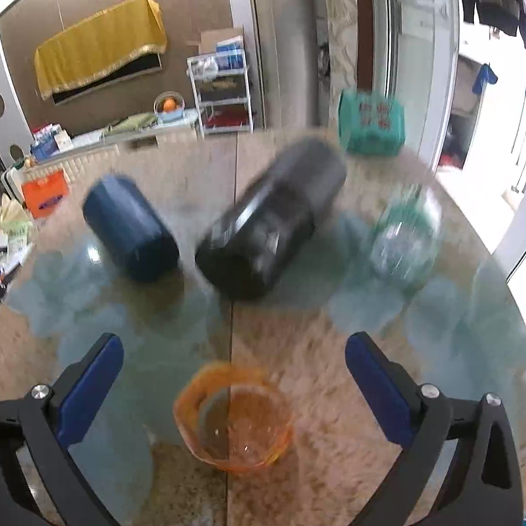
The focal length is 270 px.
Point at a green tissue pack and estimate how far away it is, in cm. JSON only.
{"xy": [372, 123], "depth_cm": 31.7}
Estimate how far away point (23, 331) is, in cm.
23.2
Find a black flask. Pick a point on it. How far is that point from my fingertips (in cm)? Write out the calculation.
Where the fingertips would meet: at (238, 331), depth ~ 12.9 cm
Black flask: at (268, 235), depth ~ 19.2 cm
Ahead = object depth - fingertip depth = 19.2 - 12.9 = 6.3 cm
Right of the fingertips ~ 2.2 cm
Down from the fingertips ~ -5.2 cm
Straight-line distance = sqrt(ahead**2 + right**2 + down**2) = sqrt(6.3**2 + 2.2**2 + (-5.2)**2) = 8.5 cm
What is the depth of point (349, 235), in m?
0.27
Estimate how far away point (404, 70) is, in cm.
97.6
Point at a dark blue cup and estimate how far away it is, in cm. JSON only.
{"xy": [131, 235], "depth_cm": 22.4}
